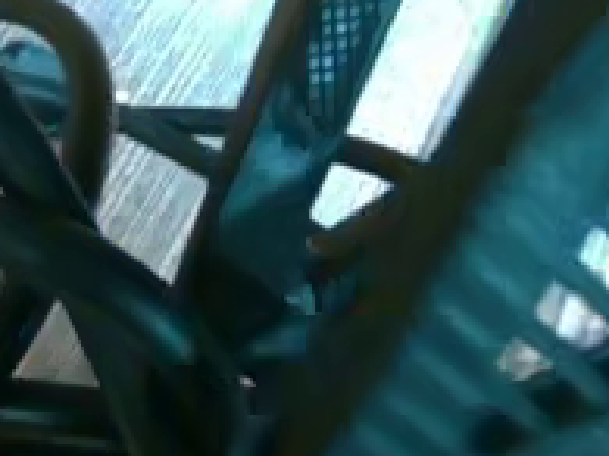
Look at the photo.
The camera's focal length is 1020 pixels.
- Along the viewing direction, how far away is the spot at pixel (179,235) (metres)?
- approximately 0.23 metres
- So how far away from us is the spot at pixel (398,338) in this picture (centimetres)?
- approximately 7 centimetres
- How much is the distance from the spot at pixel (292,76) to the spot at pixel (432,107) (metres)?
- approximately 0.18 metres
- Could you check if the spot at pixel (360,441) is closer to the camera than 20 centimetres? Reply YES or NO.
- YES
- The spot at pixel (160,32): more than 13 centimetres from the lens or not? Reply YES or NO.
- YES
